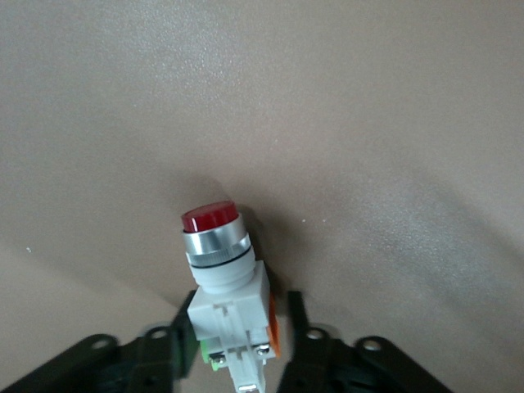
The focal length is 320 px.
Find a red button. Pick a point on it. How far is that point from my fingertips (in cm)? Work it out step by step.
Where the fingertips would meet: pixel (244, 320), depth ≈ 16.4 cm
Red button: pixel (211, 216), depth ≈ 12.6 cm
Forward = object depth - fingertip depth = 12.6 - 16.4 = -3.8 cm
Right of the fingertips ≈ -1.1 cm
Down from the fingertips ≈ -5.6 cm
Distance = √(forward² + right² + down²) = √((-3.8)² + (-1.1)² + (-5.6)²) = 6.9 cm
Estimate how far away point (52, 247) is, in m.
0.159
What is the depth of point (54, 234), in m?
0.158
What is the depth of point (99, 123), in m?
0.146
